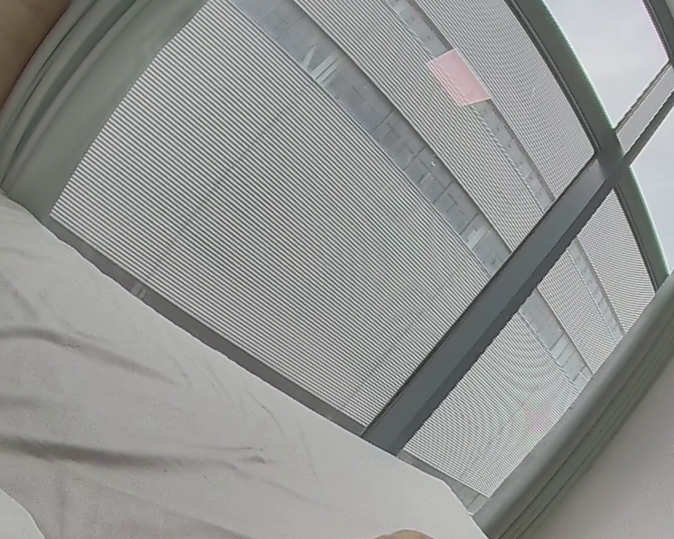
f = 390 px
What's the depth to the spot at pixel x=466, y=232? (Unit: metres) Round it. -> 1.4m.
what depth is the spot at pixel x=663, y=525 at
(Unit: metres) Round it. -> 1.1m.
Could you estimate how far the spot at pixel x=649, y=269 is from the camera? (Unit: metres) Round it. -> 1.7m.
